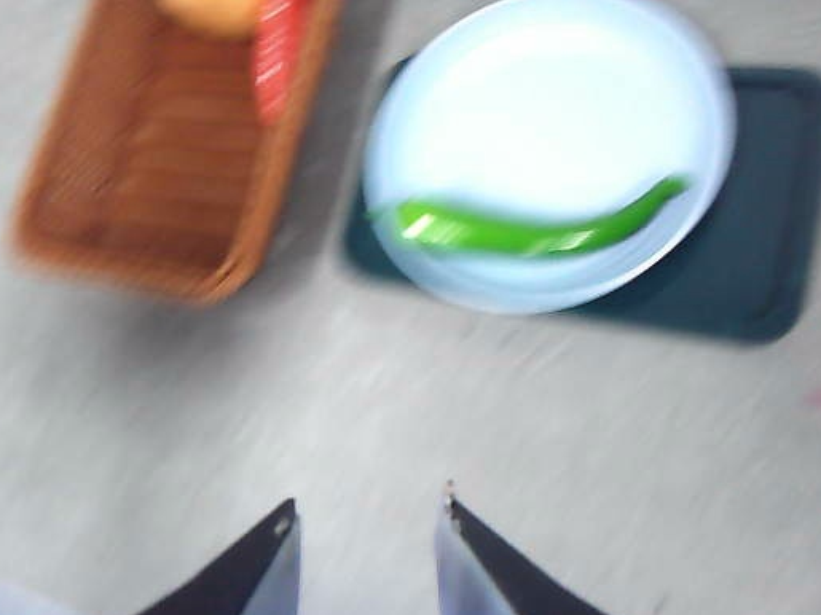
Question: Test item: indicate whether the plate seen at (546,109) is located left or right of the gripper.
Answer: right

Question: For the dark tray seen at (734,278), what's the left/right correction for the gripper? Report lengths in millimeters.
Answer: right 195 mm

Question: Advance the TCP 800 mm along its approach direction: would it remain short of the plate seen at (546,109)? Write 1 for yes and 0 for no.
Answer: 0

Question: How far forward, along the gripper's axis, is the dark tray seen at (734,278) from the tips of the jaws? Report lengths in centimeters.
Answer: 27.7 cm

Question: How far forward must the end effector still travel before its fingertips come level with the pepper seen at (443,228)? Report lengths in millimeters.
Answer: 307 mm

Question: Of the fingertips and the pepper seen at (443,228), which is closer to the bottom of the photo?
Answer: the fingertips

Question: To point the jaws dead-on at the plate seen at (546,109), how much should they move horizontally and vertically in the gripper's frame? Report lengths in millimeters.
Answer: right 108 mm, up 66 mm

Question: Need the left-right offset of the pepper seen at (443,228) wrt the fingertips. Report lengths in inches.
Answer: right 1.6 in

